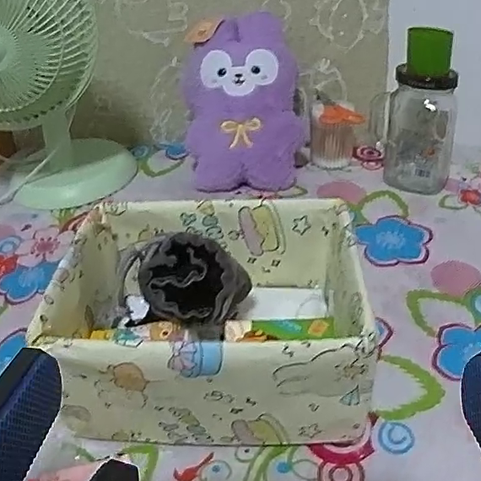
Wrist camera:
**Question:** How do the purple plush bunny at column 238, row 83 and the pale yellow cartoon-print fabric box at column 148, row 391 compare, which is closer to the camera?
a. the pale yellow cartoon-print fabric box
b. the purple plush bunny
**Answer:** a

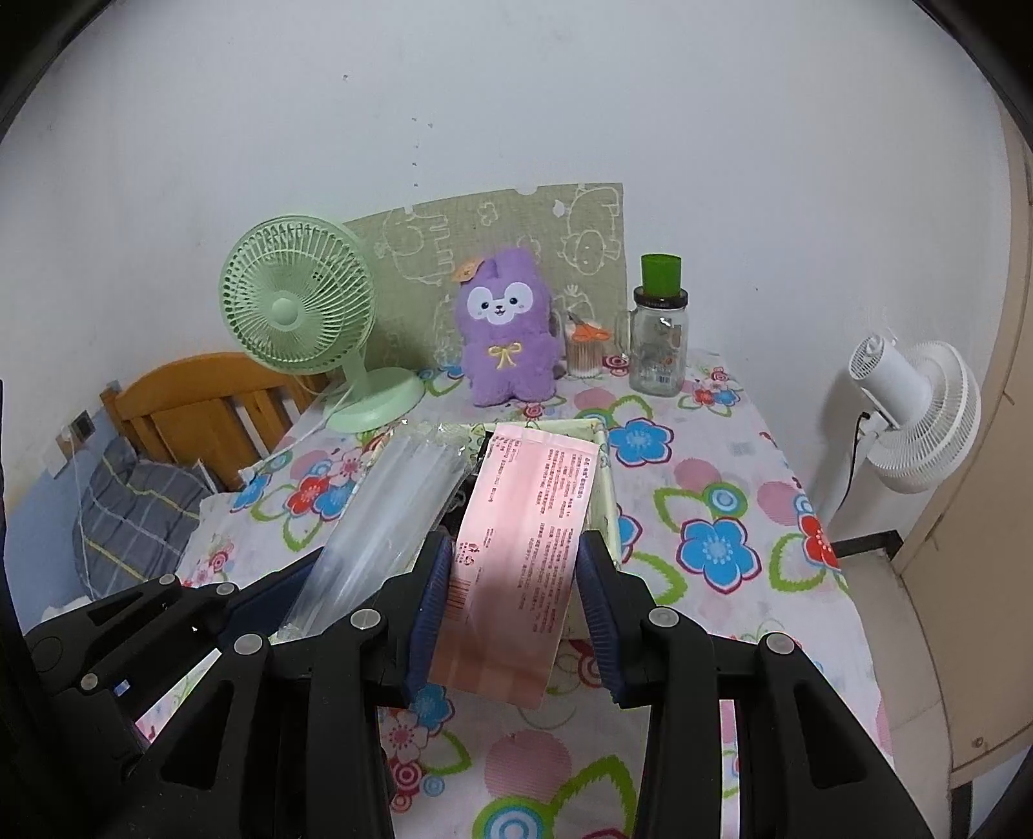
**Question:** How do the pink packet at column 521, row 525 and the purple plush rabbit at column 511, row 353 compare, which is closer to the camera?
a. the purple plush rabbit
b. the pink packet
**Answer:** b

